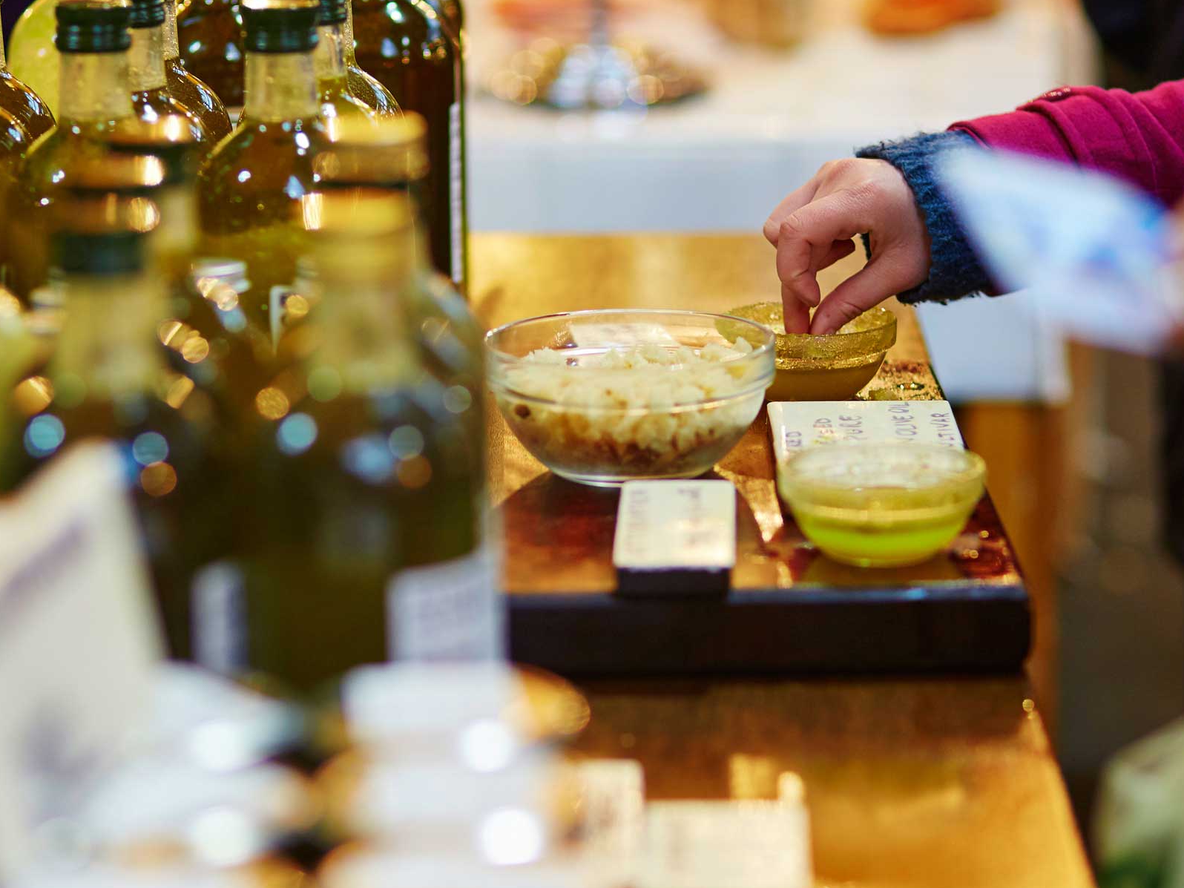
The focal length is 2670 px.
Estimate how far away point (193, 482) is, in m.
1.059
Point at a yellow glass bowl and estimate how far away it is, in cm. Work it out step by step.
Location: (883, 498)
Edge pixels: (785, 500), (981, 497)
Span in the image = sqrt((981 - 785)^2 + (500 - 497)^2) = 196 px
True span ≈ 9.7 cm
Depth = focal length * true span / span in the image = 2670 * 9.7 / 196 = 132.1 cm
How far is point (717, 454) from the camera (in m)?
1.422
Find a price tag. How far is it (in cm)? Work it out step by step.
Location: (31, 647)
Edge pixels: (4, 886), (47, 467)
Span in the image = sqrt((47 - 4)^2 + (886 - 467)^2) = 421 px
True span ≈ 15.3 cm
Depth = focal length * true span / span in the image = 2670 * 15.3 / 421 = 97.0 cm
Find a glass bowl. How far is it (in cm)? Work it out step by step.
Location: (628, 391)
Edge pixels: (491, 391), (768, 384)
Span in the image = sqrt((768 - 491)^2 + (391 - 384)^2) = 277 px
True span ≈ 14.7 cm
Depth = focal length * true span / span in the image = 2670 * 14.7 / 277 = 141.7 cm
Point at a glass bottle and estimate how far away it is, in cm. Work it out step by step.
Location: (363, 475)
Edge pixels: (363, 191), (363, 662)
Span in the image = 662 - 191 = 471 px
True span ≈ 18.5 cm
Depth = focal length * true span / span in the image = 2670 * 18.5 / 471 = 104.9 cm
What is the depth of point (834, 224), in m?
1.596
